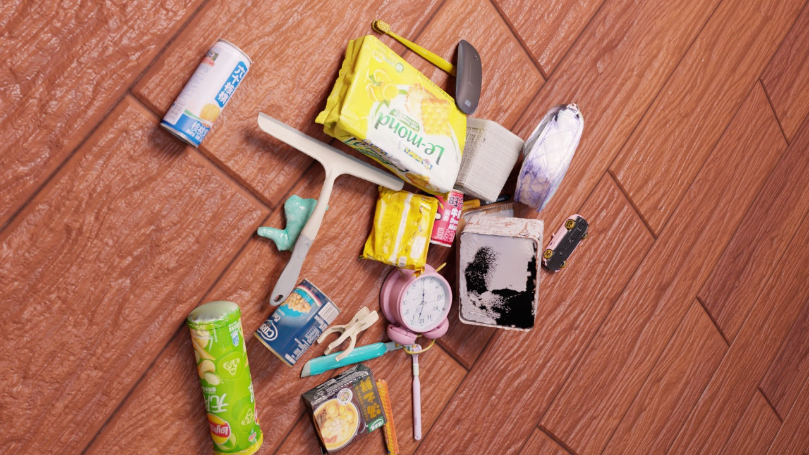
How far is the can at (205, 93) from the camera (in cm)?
73.9
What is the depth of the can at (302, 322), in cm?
85.4
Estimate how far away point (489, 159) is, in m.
0.920
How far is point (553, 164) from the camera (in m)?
0.944
